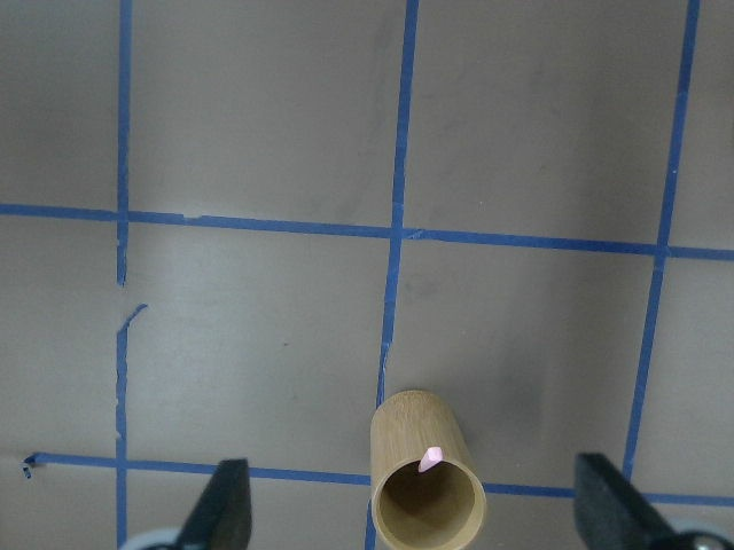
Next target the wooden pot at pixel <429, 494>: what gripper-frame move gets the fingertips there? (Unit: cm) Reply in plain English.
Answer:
The gripper-frame move from the fingertips to the wooden pot at pixel <429, 494> is 3.8 cm to the right, 15.3 cm down and 27.5 cm forward.
